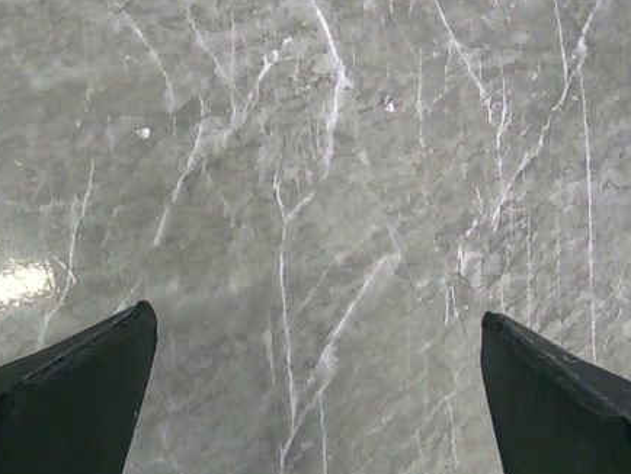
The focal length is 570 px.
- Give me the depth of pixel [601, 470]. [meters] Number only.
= 0.079
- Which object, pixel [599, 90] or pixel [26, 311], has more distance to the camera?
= pixel [599, 90]
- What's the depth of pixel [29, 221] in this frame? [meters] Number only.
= 0.310
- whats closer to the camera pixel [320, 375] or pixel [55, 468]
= pixel [55, 468]
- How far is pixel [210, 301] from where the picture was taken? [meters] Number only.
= 0.345
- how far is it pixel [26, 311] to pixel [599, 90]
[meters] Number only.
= 0.506
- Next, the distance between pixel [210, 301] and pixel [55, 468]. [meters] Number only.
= 0.246
